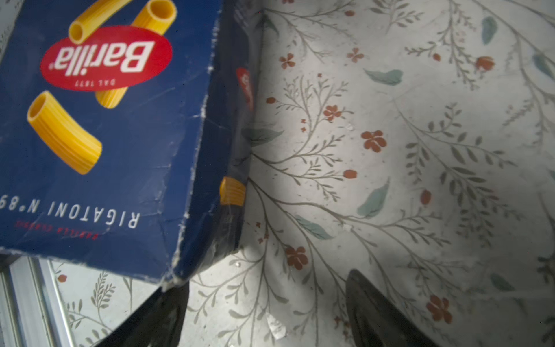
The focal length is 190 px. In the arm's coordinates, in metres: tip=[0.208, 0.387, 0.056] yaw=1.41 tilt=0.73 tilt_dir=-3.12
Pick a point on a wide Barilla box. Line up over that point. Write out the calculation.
Wide Barilla box: at (128, 80)
Spot straight below the gripper: (275, 262)
Gap right in the picture ≈ -0.065 m
Gap up in the picture ≈ 0.091 m
Picture right, in the arm's axes = (cos(yaw), sin(yaw)) = (cos(1.41), sin(1.41)) = (0.160, 0.987)
Picture up, in the arm's axes = (-sin(yaw), cos(yaw)) = (-0.987, 0.160)
Move = gap right × picture right + gap up × picture up = -0.065 × (0.160, 0.987) + 0.091 × (-0.987, 0.160) = (-0.100, -0.050) m
Target = tip + move = (0.208, 0.387) + (-0.100, -0.050) = (0.108, 0.337) m
Distance to move = √((-0.100)² + (-0.050)²) = 0.112 m
Lined up already (within 0.02 m)? 0.112 ≥ 0.02, so no
